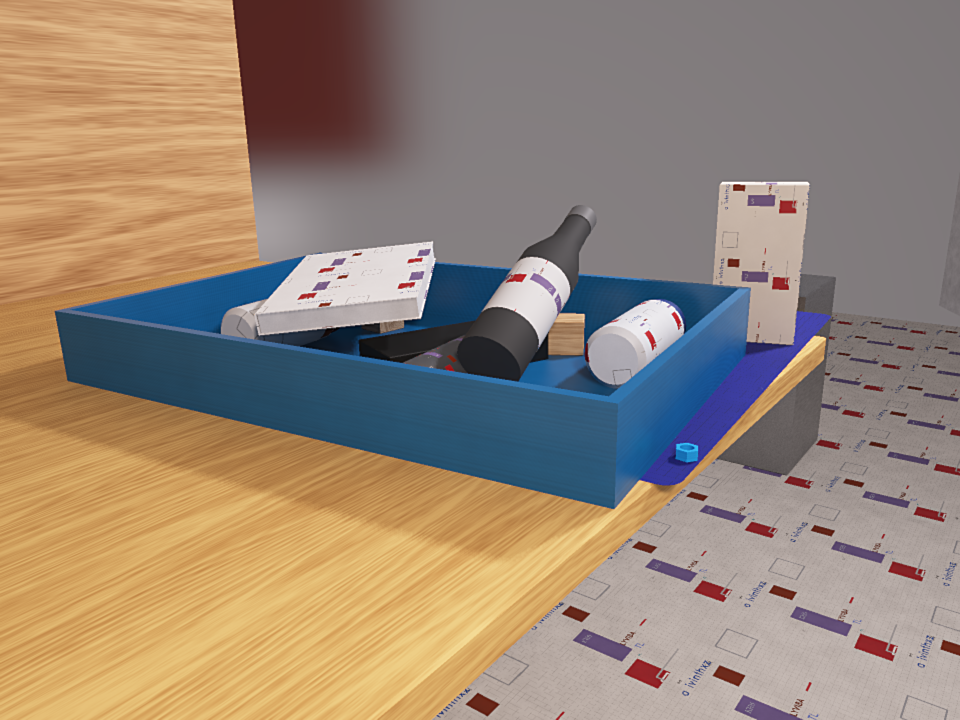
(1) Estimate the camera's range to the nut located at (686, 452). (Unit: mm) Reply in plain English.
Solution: Its depth is about 580mm.
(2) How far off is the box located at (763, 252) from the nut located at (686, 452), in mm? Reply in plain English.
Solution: My estimate is 373mm.
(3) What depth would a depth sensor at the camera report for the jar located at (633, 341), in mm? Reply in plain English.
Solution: 711mm or so.
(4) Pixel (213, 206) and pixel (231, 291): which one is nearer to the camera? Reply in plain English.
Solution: The nearer one is pixel (231, 291).
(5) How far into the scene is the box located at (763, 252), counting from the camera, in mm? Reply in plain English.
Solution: Somewhere near 858mm.
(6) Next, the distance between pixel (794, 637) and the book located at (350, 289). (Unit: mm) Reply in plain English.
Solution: Roughly 1545mm in a straight line.
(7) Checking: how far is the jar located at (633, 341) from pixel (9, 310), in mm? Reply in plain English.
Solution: Looks like 935mm.
